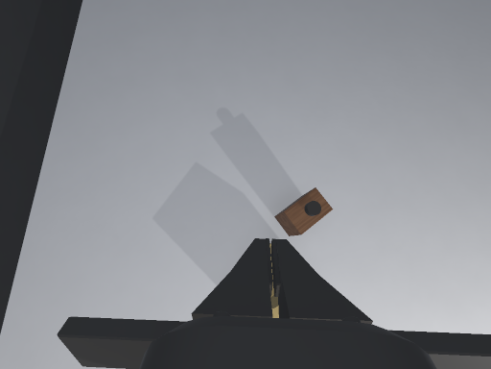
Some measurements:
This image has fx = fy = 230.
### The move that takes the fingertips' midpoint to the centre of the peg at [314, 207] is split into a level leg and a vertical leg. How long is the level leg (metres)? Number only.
0.115

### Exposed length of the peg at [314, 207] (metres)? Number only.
0.012

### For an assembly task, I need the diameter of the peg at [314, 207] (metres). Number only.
0.021

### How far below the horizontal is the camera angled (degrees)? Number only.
75

